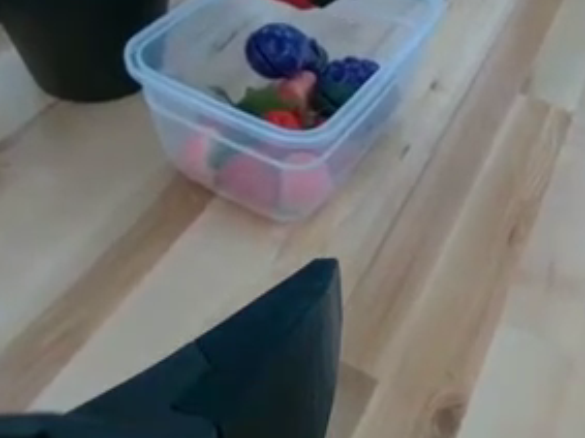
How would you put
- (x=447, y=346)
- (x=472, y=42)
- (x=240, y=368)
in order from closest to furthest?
(x=240, y=368), (x=447, y=346), (x=472, y=42)

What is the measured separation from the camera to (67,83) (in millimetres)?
438

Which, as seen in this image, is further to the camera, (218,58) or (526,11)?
(526,11)

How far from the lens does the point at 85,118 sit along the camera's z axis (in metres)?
0.443

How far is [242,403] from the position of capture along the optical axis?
0.218 ft

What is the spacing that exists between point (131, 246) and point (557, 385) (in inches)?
9.18

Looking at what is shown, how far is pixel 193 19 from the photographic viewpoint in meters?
0.384

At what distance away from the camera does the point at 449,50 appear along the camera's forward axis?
51.2cm

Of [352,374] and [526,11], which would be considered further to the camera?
[526,11]

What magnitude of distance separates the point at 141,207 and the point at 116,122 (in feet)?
0.245

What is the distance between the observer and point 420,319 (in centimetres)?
35.0

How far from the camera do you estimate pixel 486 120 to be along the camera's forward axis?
0.457 metres

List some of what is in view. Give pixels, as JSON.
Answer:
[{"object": "clear tupperware tub", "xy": [222, 116]}]

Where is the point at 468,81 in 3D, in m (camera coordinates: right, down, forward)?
(0.132, -0.103, 0.486)

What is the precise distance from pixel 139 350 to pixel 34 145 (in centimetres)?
16.0

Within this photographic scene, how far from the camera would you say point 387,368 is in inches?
13.08

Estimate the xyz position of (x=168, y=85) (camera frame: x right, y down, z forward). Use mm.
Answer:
(-59, -65, 336)

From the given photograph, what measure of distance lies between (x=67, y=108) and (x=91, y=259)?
0.125 m
